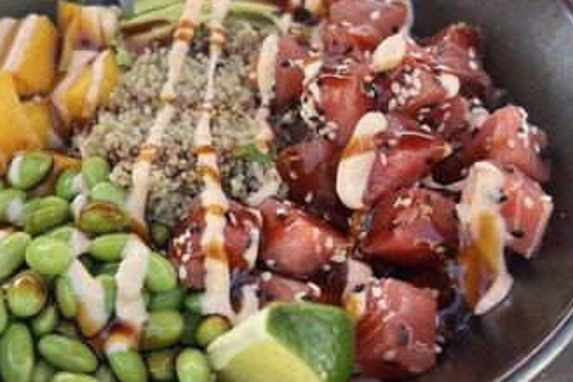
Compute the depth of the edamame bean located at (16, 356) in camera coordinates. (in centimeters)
32.6 cm
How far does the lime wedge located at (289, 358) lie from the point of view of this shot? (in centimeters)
30.5 cm
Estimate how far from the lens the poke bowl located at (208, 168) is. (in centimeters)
35.8 cm
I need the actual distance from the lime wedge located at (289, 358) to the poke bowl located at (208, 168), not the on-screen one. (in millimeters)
70 mm
